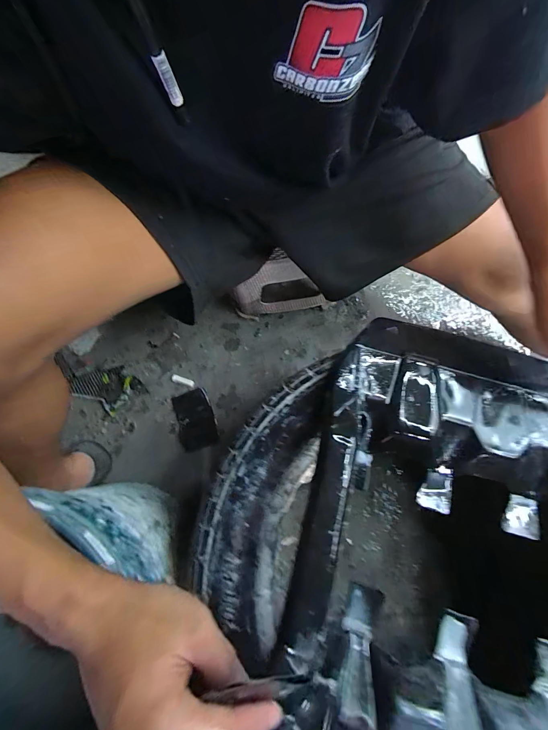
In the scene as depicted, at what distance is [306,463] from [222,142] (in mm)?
348

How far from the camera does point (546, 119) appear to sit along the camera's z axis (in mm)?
267

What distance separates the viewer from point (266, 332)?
64.7 centimetres

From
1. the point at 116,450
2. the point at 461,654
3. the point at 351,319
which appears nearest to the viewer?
the point at 461,654

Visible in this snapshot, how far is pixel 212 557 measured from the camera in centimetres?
33.4

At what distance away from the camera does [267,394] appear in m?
0.611

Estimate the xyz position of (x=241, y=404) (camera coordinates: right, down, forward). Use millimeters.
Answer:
(-66, 82, 603)

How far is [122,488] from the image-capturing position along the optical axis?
0.455m

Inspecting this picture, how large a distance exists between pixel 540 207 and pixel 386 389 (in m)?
0.233

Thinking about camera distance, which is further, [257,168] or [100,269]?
[100,269]

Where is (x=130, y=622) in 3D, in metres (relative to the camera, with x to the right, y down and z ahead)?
(-0.096, 0.172, 0.199)

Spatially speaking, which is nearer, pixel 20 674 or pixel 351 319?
pixel 20 674

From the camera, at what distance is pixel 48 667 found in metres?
0.402

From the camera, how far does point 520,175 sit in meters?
0.296

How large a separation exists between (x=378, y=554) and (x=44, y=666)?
20.66 inches

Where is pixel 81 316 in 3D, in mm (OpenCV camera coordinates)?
(-202, -51, 312)

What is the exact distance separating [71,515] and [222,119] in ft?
1.186

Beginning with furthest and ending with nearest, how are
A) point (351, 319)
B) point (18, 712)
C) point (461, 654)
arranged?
1. point (351, 319)
2. point (18, 712)
3. point (461, 654)

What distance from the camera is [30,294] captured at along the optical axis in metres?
0.264

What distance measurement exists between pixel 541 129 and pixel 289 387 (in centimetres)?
35.2

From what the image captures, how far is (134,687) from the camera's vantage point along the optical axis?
17.8 centimetres

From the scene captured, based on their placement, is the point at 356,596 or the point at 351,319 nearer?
the point at 356,596

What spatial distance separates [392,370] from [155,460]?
45.4 cm
